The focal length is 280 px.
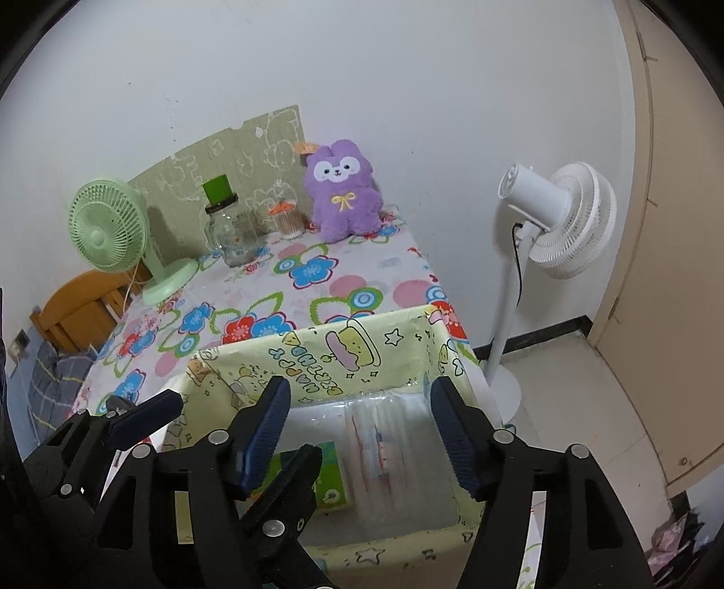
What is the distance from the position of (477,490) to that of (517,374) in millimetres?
1159

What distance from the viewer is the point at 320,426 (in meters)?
0.23

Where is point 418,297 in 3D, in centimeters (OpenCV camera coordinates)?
(7.6, -1.6, 35.2)

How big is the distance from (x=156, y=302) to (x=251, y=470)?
0.62 meters

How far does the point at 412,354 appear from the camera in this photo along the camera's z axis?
210mm

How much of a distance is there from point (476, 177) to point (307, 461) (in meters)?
0.71

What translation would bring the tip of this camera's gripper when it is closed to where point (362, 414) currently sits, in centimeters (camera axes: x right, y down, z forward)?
(0.1, 5.2, 9.8)

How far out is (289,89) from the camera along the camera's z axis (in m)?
0.44

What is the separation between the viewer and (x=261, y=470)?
0.245ft

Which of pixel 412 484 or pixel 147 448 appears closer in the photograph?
pixel 147 448

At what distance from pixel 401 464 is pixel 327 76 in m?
0.66

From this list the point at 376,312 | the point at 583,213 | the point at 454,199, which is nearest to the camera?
the point at 376,312

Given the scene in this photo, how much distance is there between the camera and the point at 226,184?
0.45 metres

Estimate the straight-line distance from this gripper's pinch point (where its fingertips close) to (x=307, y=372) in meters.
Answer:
0.09

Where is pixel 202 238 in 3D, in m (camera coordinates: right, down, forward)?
(-0.413, -0.189, 0.631)

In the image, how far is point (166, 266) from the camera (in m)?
0.60

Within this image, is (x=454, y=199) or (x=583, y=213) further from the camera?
(x=454, y=199)

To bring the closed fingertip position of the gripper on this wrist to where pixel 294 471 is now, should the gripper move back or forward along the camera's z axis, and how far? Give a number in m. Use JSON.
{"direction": "back", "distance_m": 0.041}

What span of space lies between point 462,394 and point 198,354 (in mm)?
195

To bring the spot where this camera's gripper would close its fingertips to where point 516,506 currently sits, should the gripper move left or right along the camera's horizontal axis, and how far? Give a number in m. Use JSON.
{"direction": "right", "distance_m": 0.037}

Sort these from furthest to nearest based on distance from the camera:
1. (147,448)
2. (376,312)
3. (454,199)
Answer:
(454,199), (376,312), (147,448)

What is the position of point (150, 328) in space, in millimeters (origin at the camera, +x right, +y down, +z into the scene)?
(-414, 36, 439)

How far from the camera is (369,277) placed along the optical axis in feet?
1.34

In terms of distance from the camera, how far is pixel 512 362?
3.480ft

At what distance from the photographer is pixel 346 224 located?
19.70 inches

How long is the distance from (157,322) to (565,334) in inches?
60.04

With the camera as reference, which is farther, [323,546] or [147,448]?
[323,546]
